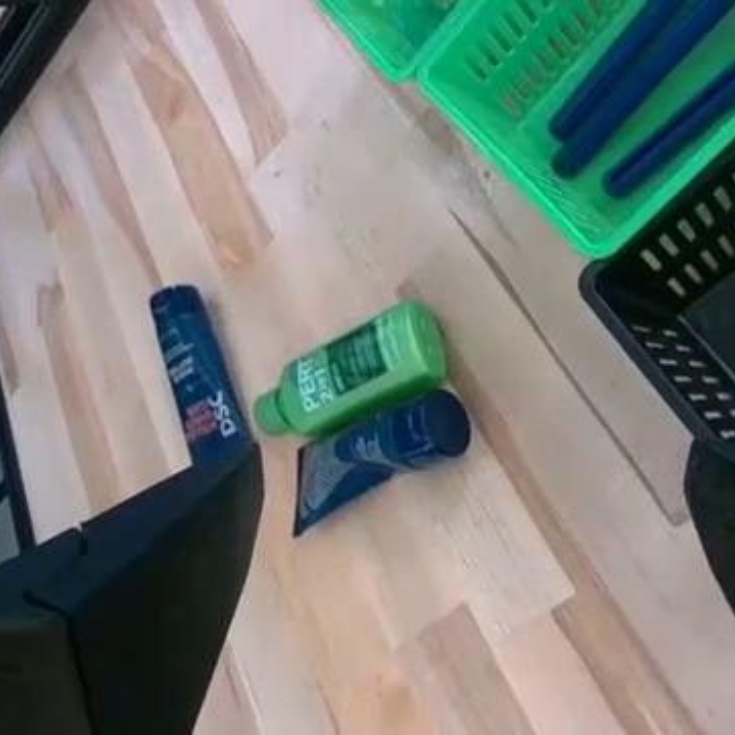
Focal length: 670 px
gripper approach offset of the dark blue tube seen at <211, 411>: 22.9cm
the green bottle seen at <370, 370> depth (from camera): 28.4cm
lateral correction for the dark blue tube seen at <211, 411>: left
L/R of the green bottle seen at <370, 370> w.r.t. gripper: left
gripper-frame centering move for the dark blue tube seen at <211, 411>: 12.6cm left, 9.3cm down
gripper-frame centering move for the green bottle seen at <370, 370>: 3.4cm left, 4.7cm down
